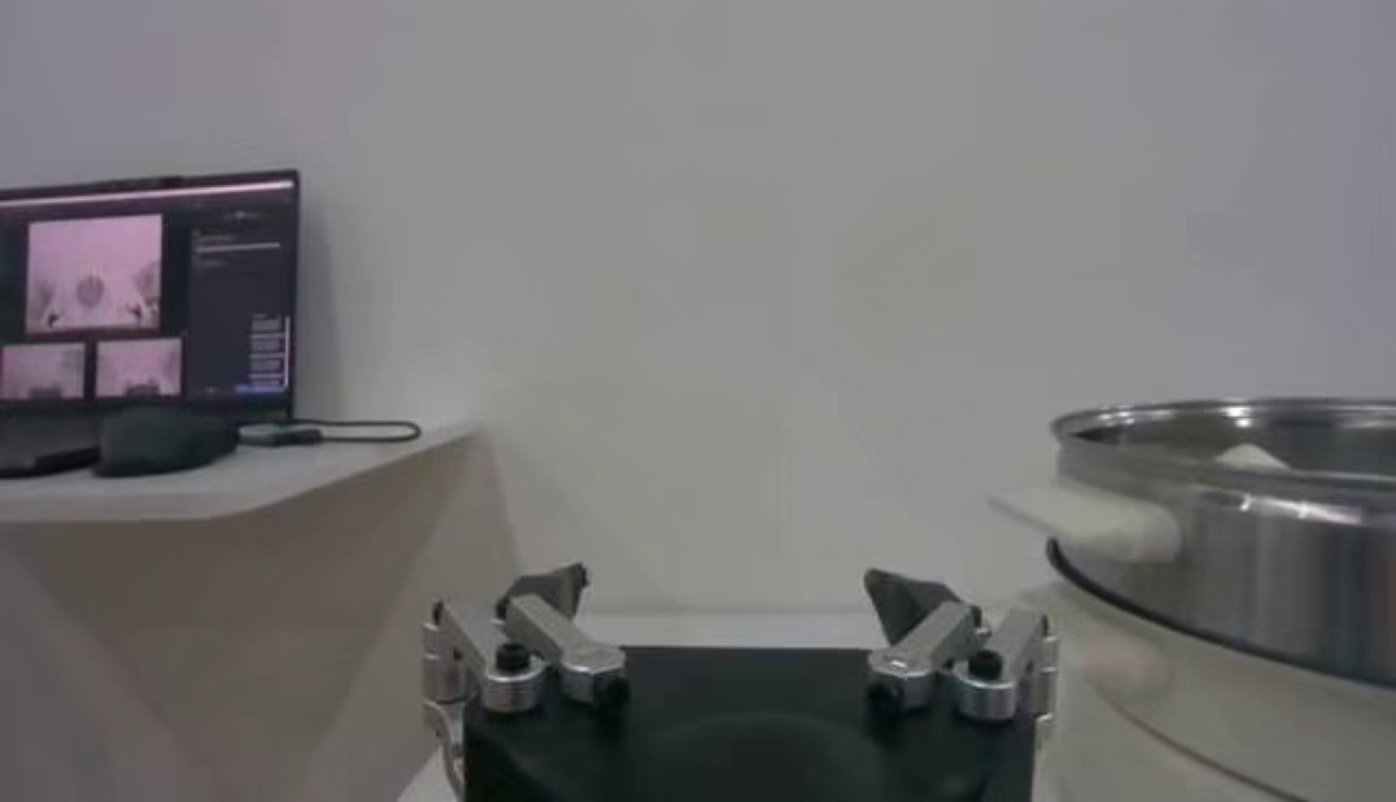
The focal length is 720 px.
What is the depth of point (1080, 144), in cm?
65.2
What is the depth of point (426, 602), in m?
0.76
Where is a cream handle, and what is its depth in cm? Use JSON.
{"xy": [1117, 528], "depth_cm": 29.7}
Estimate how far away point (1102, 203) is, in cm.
65.3
